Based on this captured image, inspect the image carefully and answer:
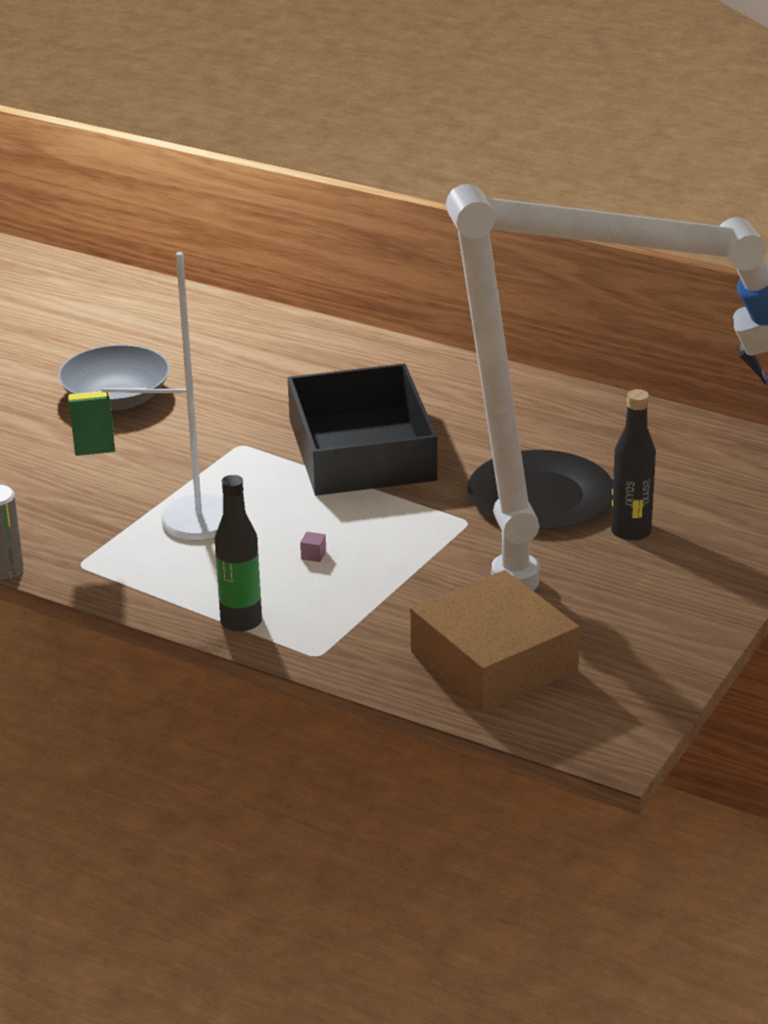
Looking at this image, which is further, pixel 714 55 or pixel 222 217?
pixel 714 55

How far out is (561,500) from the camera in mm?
3401

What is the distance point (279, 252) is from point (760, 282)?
115.5 cm

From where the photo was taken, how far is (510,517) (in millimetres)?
3128

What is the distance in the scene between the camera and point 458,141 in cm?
651.1

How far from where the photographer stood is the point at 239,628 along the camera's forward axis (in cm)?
313.5

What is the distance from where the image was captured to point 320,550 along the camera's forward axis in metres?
3.271

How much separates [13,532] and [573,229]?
0.927 meters

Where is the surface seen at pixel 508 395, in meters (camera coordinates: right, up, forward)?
(0.168, 0.157, 3.032)

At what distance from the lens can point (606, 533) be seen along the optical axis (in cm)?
333.0

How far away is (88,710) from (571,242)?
1.372 m

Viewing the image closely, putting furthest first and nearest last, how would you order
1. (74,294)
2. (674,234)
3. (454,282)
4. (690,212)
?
(690,212)
(74,294)
(454,282)
(674,234)

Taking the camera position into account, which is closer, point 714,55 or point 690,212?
point 690,212

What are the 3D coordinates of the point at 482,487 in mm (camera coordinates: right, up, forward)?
(150, 37, 3422)

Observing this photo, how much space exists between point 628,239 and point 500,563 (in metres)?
0.536

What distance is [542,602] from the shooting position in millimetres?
3056

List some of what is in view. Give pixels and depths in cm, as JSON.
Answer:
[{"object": "bin", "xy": [362, 429], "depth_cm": 358.9}]

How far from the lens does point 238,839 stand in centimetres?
397.0
